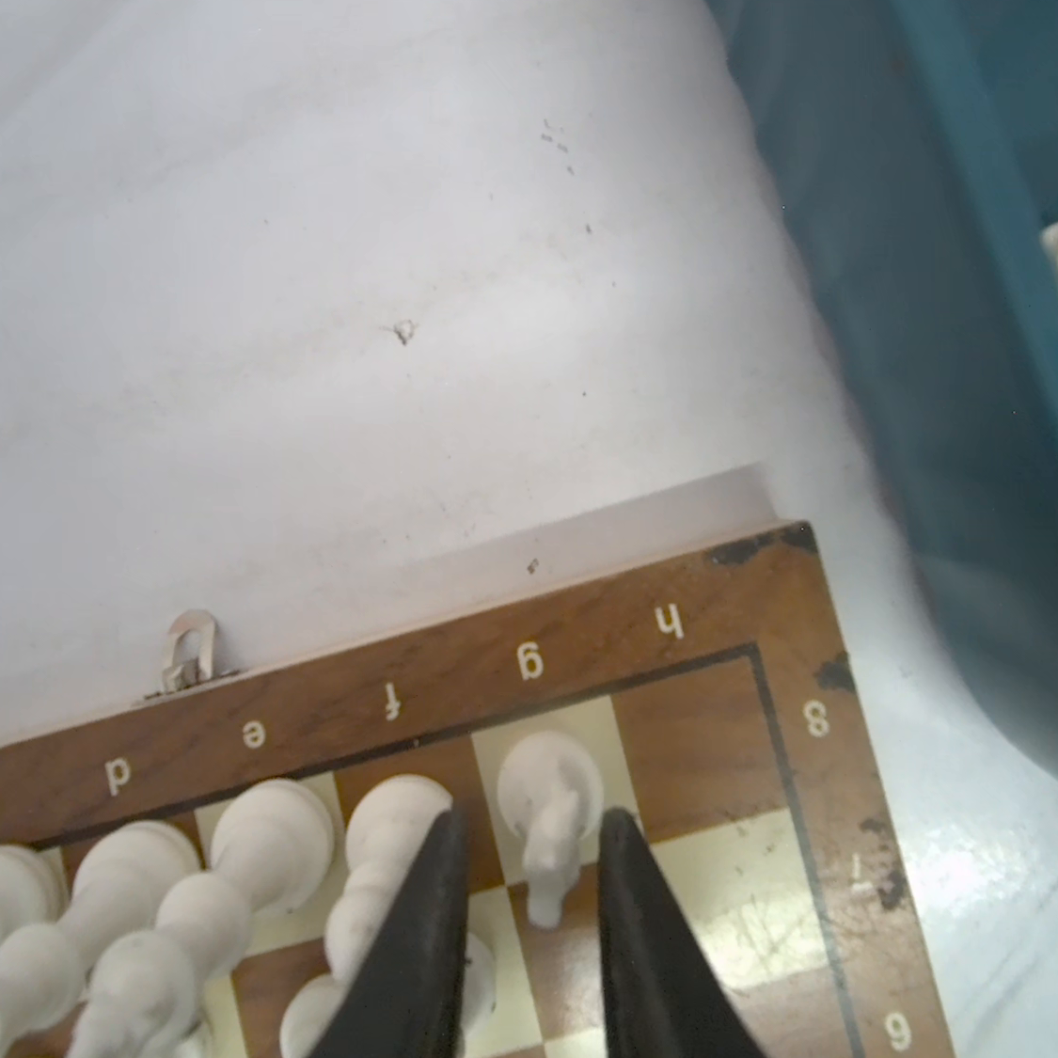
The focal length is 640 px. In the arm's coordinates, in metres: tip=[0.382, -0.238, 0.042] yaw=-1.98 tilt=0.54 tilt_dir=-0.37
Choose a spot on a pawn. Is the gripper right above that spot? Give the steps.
Pawn: pixel (553, 824)
Where the gripper would land: (530, 855)
Error right in the image ≈ 0.004 m
Error up in the image ≈ 0.008 m
Image right, in the arm's axes = (cos(yaw), sin(yaw)) = (cos(-1.98), sin(-1.98)) = (-0.398, -0.917)
Image up, in the arm's axes = (-sin(yaw), cos(yaw)) = (0.917, -0.398)
Move = error right * image right + error up * image up = 0.004 * (-0.398, -0.917) + 0.008 * (0.917, -0.398) = (0.006, -0.007) m
New position = tip + move = (0.382, -0.238) + (0.006, -0.007) = (0.388, -0.245) m
Distance to move = sqrt(0.006^2 + (-0.007)^2) = 0.009 m
Lined up (within 0.02 m)? 0.009 < 0.02, so yes
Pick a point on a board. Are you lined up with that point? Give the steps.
Board: pixel (685, 663)
Where the gripper would land: (530, 855)
Error right in the image ≈ 0.027 m
Error up in the image ≈ 0.024 m
Image right, in the arm's axes = (cos(yaw), sin(yaw)) = (cos(-1.98), sin(-1.98)) = (-0.398, -0.917)
Image up, in the arm's axes = (-sin(yaw), cos(yaw)) = (0.917, -0.398)
Move = error right * image right + error up * image up = 0.027 * (-0.398, -0.917) + 0.024 * (0.917, -0.398) = (0.011, -0.034) m
New position = tip + move = (0.382, -0.238) + (0.011, -0.034) = (0.393, -0.272) m
Distance to move = sqrt(0.011^2 + (-0.034)^2) = 0.036 m
Lined up (within 0.02 m)? 0.036 >= 0.02, so no
